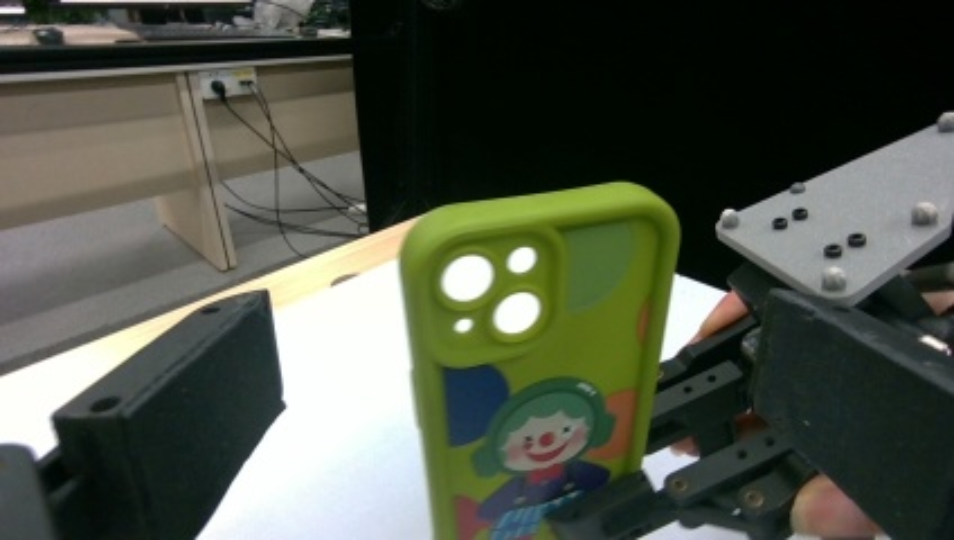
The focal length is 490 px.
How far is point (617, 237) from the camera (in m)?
0.122
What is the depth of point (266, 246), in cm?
194.0
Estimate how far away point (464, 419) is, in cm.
13.5
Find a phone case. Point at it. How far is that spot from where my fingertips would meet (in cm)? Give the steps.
Where the fingertips would meet: at (516, 303), depth ≈ 11.4 cm
Phone case: at (538, 271), depth ≈ 12.0 cm
Ahead = object depth - fingertip depth = 12.0 - 11.4 = 0.6 cm
Right of the fingertips ≈ 0.6 cm
Down from the fingertips ≈ -0.7 cm
Total distance = sqrt(ahead^2 + right^2 + down^2) = sqrt(0.6^2 + 0.6^2 + (-0.7)^2) = 1.1 cm
